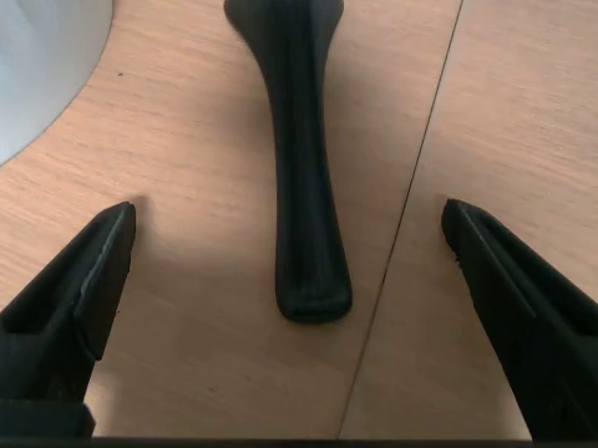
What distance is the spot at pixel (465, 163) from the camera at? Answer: 155 mm.
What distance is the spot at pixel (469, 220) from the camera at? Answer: 119 mm.
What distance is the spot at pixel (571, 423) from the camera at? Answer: 79 mm.
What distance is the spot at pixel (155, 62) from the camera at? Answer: 160 mm.
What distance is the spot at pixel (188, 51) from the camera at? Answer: 163 mm.
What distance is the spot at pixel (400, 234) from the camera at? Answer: 146 mm.
